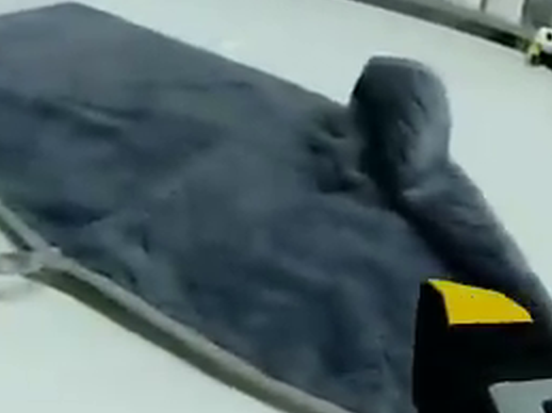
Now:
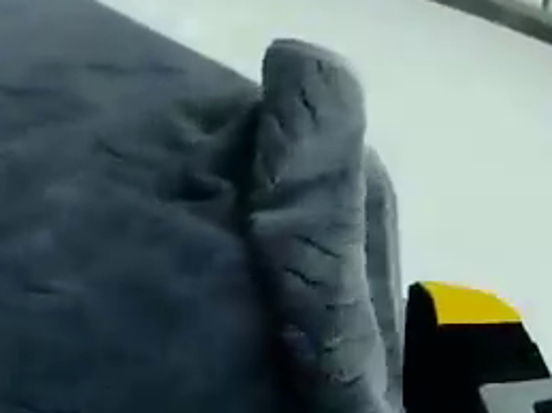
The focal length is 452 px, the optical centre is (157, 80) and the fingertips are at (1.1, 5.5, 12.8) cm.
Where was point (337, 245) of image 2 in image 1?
[478, 204]
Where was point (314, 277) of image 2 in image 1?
[476, 224]
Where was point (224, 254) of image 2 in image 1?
[393, 225]
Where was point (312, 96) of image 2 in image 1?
[422, 100]
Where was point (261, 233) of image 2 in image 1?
[413, 205]
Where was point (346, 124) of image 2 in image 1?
[444, 119]
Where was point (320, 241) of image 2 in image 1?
[464, 201]
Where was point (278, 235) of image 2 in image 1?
[427, 204]
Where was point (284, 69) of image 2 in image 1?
[392, 79]
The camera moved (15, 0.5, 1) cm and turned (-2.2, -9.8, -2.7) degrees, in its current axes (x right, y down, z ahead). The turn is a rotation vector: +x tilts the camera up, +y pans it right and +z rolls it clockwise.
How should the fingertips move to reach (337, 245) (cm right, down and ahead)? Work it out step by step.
In image 1: (478, 204)
Lens distortion: too large to triangulate
Depth by eye ~ 18.2 cm
Right of the camera ~ 8.1 cm
Down from the camera ~ 7.5 cm
Offset = (right, down, depth) - fingertips = (8.1, 7.5, 18.2) - (1.1, 5.5, 12.8) = (7.0, 2.0, 5.4) cm
Would the fingertips close on that exact spot? no
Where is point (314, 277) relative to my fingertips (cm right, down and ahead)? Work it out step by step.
In image 1: (476, 224)
Lens distortion: too large to triangulate
Depth by eye ~ 17.0 cm
Right of the camera ~ 6.7 cm
Down from the camera ~ 8.4 cm
Offset = (right, down, depth) - fingertips = (6.7, 8.4, 17.0) - (1.1, 5.5, 12.8) = (5.6, 2.9, 4.2) cm
Would the fingertips close on that exact spot? no
